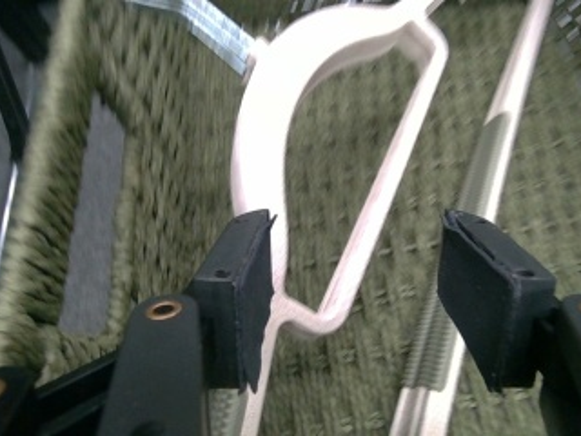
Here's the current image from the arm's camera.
Can you tell me which is farther away, the point at <398, 33> or the point at <264, 293>?
Options: the point at <264, 293> | the point at <398, 33>
the point at <398, 33>
Tell me the distance from the viewpoint to the point at <483, 173>.
Options: 216 millimetres | 109 millimetres
216 millimetres
Looking at this photo, is the point at <213, 168> farther from the camera than the point at <169, 157>?
Options: Yes | No
Yes
Distance from camera to the point at <129, 336>: does it exceed 50 millimetres?
Options: Yes | No
Yes
The point at <378, 31> — depth?
Options: 228 millimetres | 161 millimetres | 460 millimetres | 324 millimetres
161 millimetres
Say how far the point at <213, 168> is from the point at <483, 173>.
Options: 155 millimetres | 1146 millimetres | 302 millimetres | 588 millimetres
155 millimetres
Measure the point at <169, 157> to the point at <129, 336>, straight line.
Options: 507 millimetres | 275 millimetres | 149 millimetres | 81 millimetres
149 millimetres
